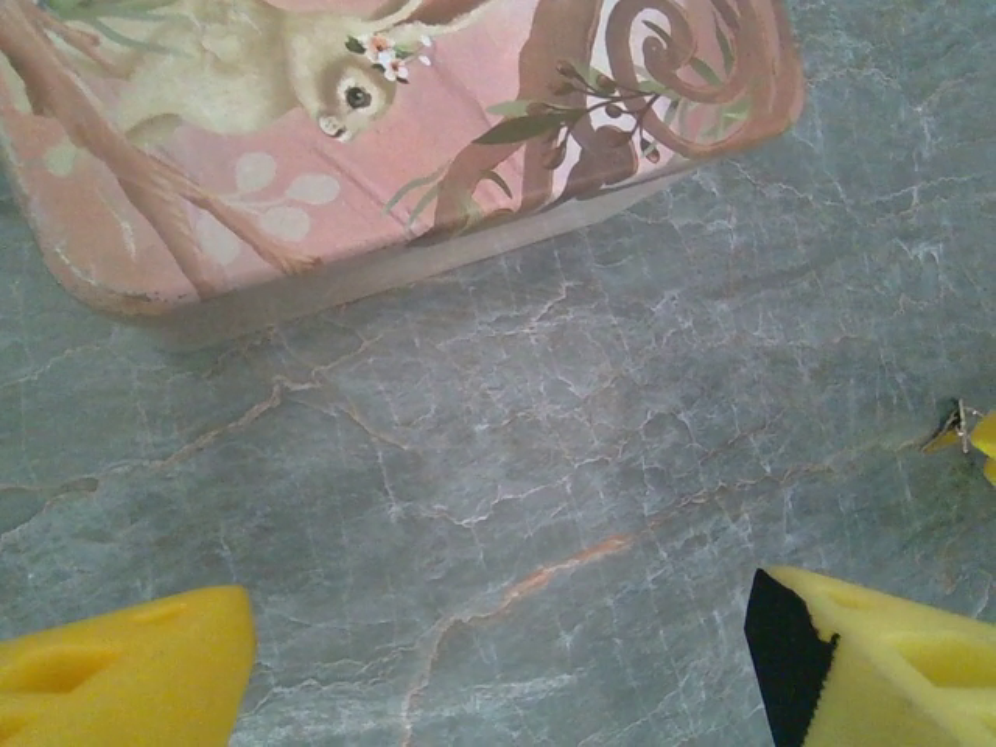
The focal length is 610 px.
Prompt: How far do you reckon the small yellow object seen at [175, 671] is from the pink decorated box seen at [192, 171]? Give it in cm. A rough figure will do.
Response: 8cm

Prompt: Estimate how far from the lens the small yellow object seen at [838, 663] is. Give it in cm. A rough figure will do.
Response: 7cm

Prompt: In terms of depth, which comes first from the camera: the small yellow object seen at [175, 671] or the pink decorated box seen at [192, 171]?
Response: the small yellow object

